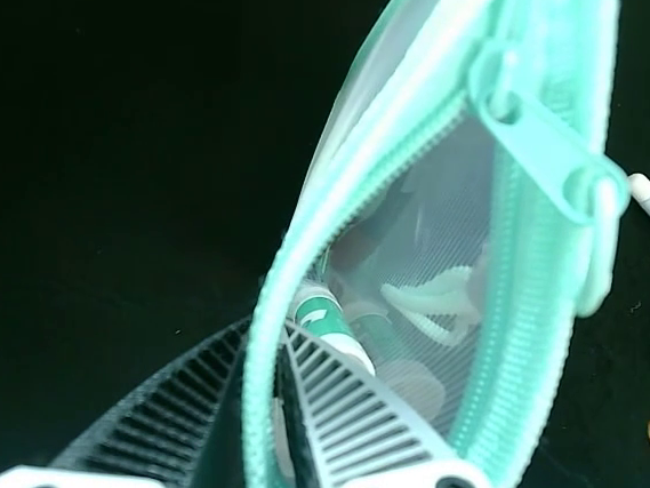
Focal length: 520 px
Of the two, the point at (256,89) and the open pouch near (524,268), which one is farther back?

the point at (256,89)

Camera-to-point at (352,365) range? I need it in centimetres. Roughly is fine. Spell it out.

eleven centimetres

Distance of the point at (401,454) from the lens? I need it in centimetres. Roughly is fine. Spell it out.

eight centimetres

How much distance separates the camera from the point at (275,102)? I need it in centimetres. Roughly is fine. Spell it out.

twenty-three centimetres

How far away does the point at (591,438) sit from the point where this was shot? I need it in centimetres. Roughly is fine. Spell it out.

twenty-five centimetres

